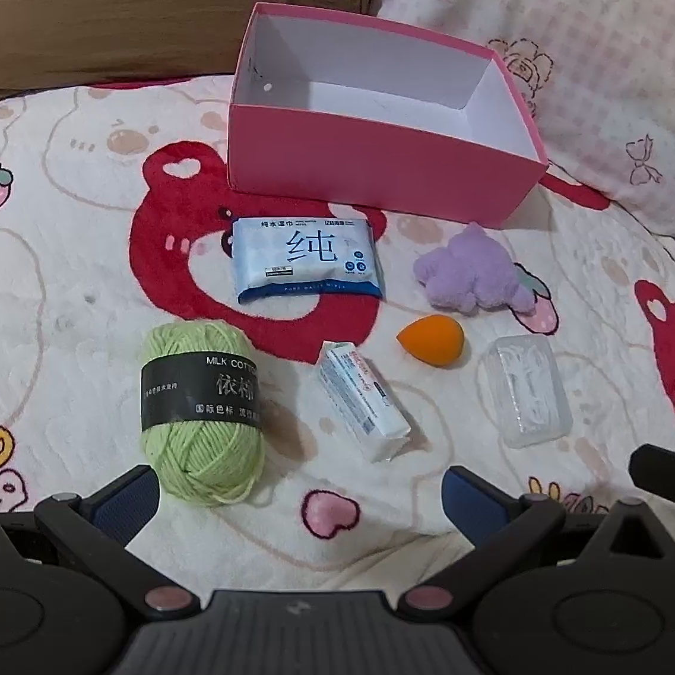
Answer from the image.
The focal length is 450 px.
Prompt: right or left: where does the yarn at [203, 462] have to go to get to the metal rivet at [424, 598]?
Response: right

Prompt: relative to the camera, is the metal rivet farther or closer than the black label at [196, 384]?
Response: closer

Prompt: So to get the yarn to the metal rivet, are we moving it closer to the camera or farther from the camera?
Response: closer

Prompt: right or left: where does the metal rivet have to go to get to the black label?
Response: left

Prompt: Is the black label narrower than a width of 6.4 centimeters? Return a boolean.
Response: true

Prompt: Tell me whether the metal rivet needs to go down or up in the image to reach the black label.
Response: up

